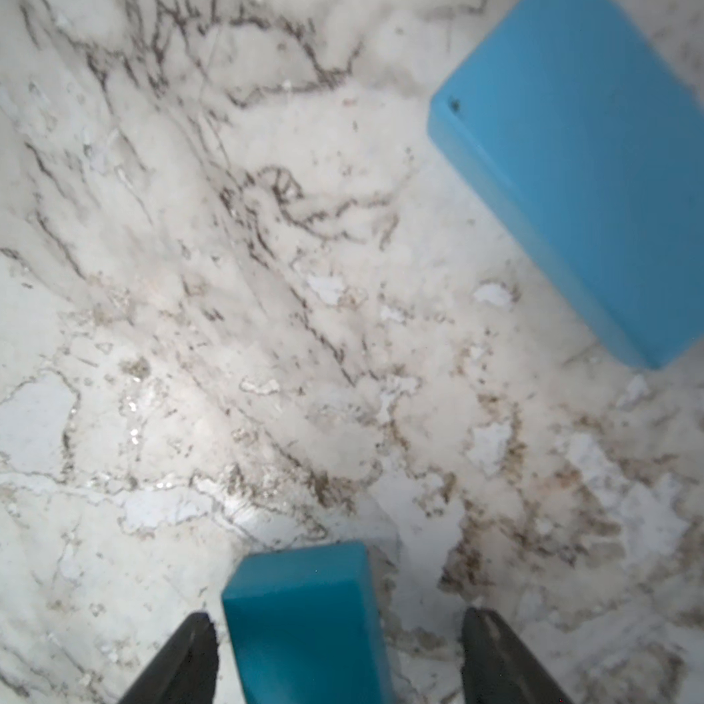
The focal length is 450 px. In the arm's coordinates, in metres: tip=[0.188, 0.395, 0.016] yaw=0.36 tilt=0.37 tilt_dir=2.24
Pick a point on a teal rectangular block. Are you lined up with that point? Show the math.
Teal rectangular block: pixel (310, 668)
Going straight down, the gripper lands at: (332, 642)
Error right in the image ≈ -0.004 m
Error up in the image ≈ -0.002 m
Image right, in the arm's axes = (cos(yaw), sin(yaw)) = (cos(0.36), sin(0.36)) = (0.936, 0.352)
Image up, in the arm's axes = (-sin(yaw), cos(yaw)) = (-0.352, 0.936)
Move = error right * image right + error up * image up = -0.004 * (0.936, 0.352) + (-0.002) * (-0.352, 0.936) = (-0.003, -0.003) m
Target = tip + move = (0.188, 0.395) + (-0.003, -0.003) = (0.185, 0.392) m
Length of the move = sqrt((-0.003)^2 + (-0.003)^2) = 0.004 m
Lined up (within 0.02 m)? 0.004 < 0.02, so yes
